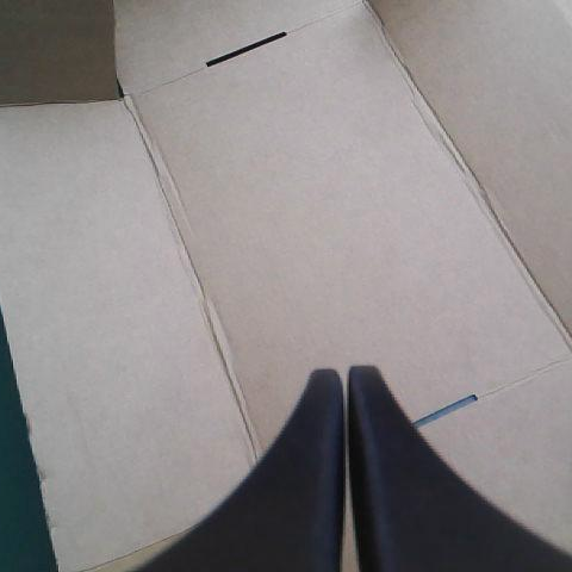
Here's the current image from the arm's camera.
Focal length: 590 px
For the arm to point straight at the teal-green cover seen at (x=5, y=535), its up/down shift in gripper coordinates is 167 mm down.
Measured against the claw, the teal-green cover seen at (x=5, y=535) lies left.
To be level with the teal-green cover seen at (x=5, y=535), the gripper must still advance 132 mm.
